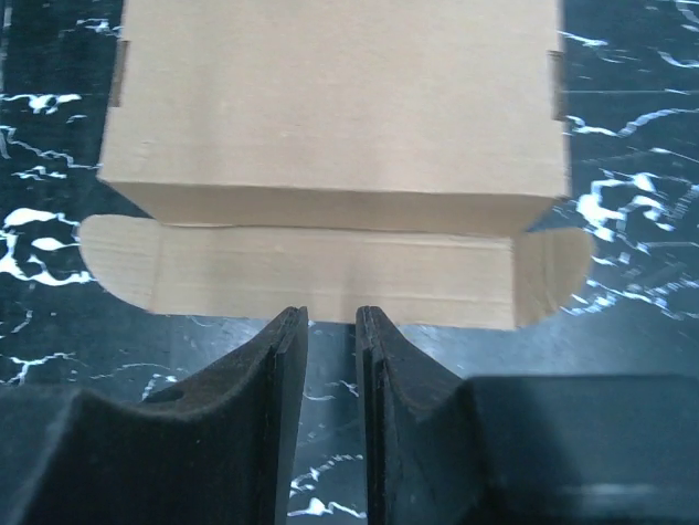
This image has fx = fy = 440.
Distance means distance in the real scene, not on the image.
(1) Quick check: how far is the point at (x=35, y=122) from the point at (x=63, y=228)? A rough figure will do.
Solution: About 62 millimeters
(2) Quick check: how far is the point at (x=392, y=164) from the point at (x=645, y=90)? A rough figure will do.
Solution: About 157 millimeters
(3) Quick check: how far is the point at (x=376, y=139) from the point at (x=159, y=428)? A rough figure will do.
Solution: About 144 millimeters
(4) Along the optical axis, what's the offset from the point at (x=159, y=428) to the point at (x=376, y=139)? A rough figure will do.
Solution: About 123 millimeters
(5) From the camera, how far is the point at (x=35, y=122)? A rough figure will do.
Solution: About 234 millimeters
(6) If I'm looking through this camera, how far away is the point at (x=63, y=228)? A rough figure will do.
Solution: About 225 millimeters
(7) what depth is the point at (x=645, y=90) at
A rough figure will do.
Solution: About 224 millimeters
